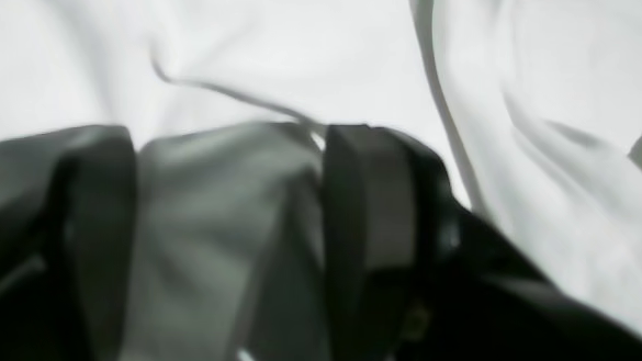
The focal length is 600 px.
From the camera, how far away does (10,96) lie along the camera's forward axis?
0.342ft

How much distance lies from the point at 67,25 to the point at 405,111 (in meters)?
0.09

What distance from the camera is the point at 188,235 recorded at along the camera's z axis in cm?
11.4

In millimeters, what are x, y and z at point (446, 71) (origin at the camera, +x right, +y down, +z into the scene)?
(34, -30, 174)

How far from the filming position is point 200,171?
0.12 metres

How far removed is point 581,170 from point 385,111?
59mm

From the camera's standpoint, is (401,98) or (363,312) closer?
(363,312)

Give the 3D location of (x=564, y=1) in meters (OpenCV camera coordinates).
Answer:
(0.082, -0.061, 0.221)

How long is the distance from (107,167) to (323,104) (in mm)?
64

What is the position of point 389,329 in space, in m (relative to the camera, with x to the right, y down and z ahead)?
(0.010, 0.022, 0.088)

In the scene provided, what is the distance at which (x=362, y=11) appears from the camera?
162mm

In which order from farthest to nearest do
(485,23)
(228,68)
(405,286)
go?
1. (485,23)
2. (228,68)
3. (405,286)

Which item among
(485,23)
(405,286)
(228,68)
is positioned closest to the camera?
(405,286)

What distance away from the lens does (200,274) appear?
11.3 centimetres

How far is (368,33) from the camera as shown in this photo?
16.2 centimetres

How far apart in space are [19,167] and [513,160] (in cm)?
12.6

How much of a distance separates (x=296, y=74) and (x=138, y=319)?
6.9cm

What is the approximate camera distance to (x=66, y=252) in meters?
0.08

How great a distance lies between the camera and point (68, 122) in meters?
0.11

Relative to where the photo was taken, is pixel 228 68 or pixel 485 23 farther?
pixel 485 23

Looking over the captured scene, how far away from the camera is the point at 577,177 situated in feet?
0.58

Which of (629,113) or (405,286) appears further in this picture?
(629,113)

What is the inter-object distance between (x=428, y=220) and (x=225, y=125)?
2.37 inches
